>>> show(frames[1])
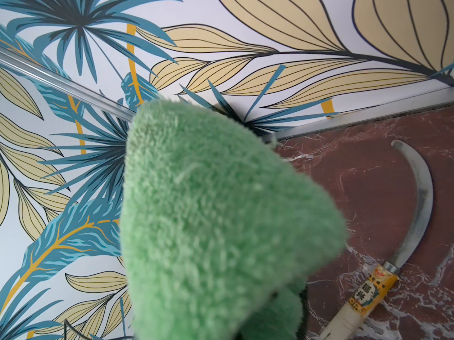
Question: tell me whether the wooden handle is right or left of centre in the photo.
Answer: right

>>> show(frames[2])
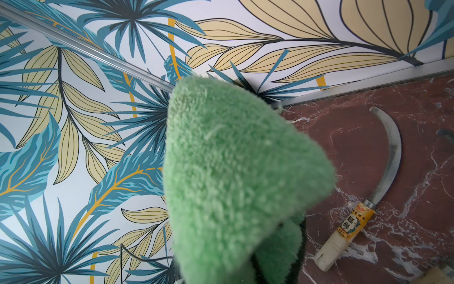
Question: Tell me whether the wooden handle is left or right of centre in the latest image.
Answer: right

